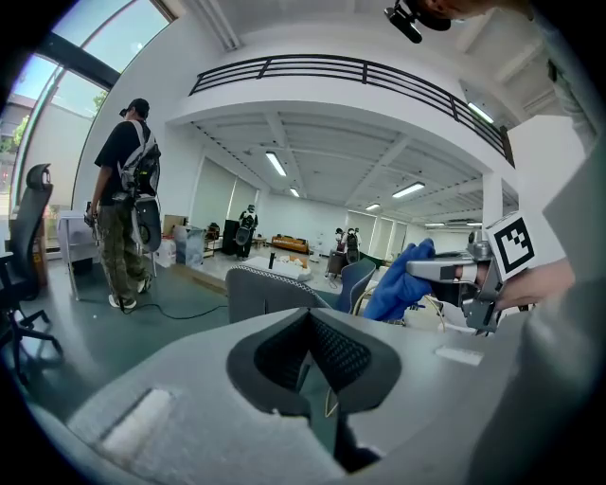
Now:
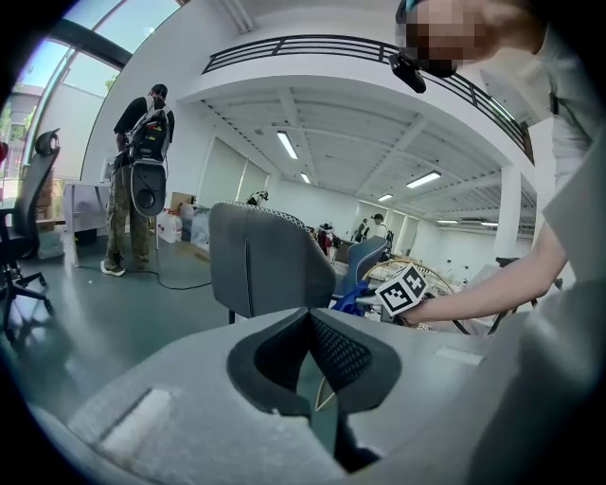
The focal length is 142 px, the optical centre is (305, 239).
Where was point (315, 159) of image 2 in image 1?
[303, 175]
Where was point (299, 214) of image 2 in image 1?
[290, 228]
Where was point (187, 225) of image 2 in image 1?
[181, 248]
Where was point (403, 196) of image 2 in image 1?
[390, 204]
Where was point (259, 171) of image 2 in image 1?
[249, 187]
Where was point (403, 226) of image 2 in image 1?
[392, 231]
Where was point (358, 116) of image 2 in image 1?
[343, 136]
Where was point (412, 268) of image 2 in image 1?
moved
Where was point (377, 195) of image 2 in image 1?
[364, 205]
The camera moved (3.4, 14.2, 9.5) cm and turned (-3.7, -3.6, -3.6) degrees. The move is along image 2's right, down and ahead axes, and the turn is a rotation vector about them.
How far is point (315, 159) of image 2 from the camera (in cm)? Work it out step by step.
Match in image 1: (303, 175)
Lens distortion: too large to triangulate
Estimated depth ≈ 394.3 cm
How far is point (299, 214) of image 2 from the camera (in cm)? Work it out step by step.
Match in image 1: (290, 228)
Lens distortion: small
With the camera's turn undone = (290, 228) rotated by (3.7, 3.6, 3.6) degrees = (300, 218)
Disparity in y = 218 − 214 = 4 px, too small to triangulate
Estimated depth ≈ 511.5 cm
